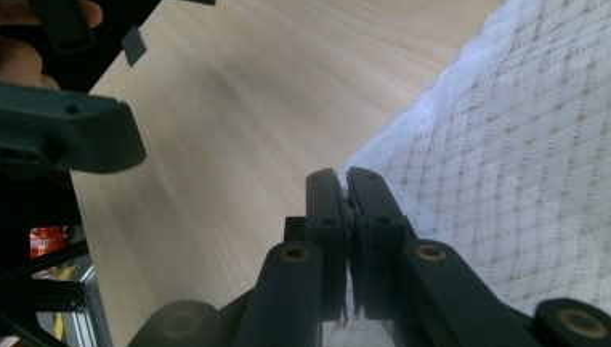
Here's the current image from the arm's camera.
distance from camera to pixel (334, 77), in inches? 7.0 inches
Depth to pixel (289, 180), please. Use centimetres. 17.1 centimetres
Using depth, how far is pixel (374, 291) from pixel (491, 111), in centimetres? 9.2 centimetres
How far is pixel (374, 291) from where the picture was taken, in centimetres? 7.5 centimetres
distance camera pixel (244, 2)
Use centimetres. 24.1 centimetres
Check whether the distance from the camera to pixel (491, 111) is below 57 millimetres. No
